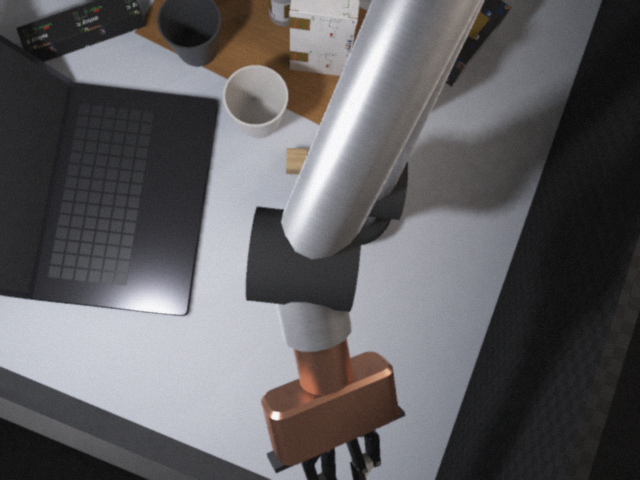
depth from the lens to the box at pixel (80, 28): 89.9 cm.
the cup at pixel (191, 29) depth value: 94.2 cm.
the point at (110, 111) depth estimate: 90.8 cm.
